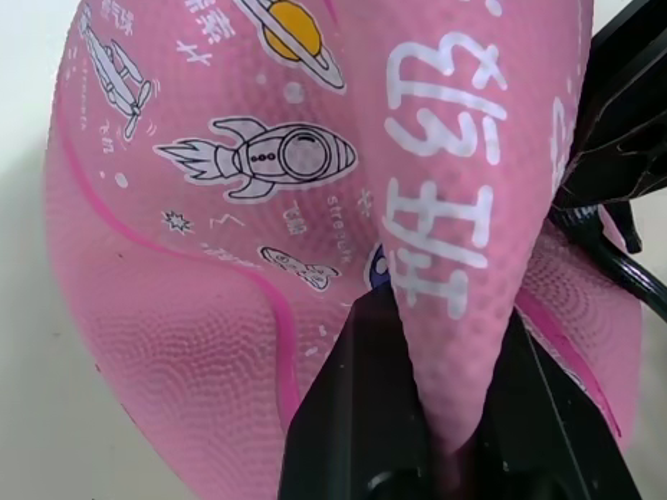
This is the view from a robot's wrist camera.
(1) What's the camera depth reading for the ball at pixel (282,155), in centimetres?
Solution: 9.6 cm
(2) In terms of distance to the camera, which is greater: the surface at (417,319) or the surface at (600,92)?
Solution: the surface at (600,92)
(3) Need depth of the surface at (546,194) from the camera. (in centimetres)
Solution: 6.2 cm
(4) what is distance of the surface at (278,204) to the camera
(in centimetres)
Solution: 10.3 cm
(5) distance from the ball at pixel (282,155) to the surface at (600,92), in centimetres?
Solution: 5.9 cm
